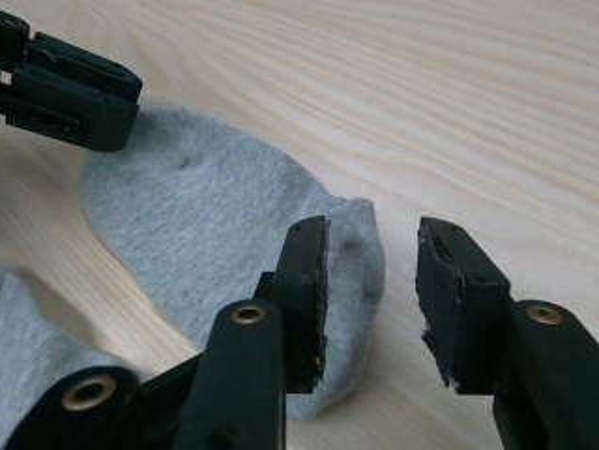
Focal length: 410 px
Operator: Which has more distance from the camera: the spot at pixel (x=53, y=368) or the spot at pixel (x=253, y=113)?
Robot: It's the spot at pixel (x=253, y=113).
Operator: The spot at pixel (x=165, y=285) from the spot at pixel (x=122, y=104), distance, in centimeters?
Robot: Roughly 7.4 cm.
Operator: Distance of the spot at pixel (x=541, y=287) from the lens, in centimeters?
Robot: About 13.6 cm.
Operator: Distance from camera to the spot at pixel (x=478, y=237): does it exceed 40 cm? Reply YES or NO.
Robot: NO.
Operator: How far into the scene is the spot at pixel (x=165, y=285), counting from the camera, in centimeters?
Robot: Roughly 16.5 cm from the viewpoint.
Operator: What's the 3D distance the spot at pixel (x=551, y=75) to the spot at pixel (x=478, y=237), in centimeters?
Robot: It's about 9.7 cm.
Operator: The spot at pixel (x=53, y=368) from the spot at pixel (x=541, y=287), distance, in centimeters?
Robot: The distance is about 17.2 cm.
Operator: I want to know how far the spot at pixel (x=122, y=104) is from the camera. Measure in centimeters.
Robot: I'd estimate 16.7 cm.
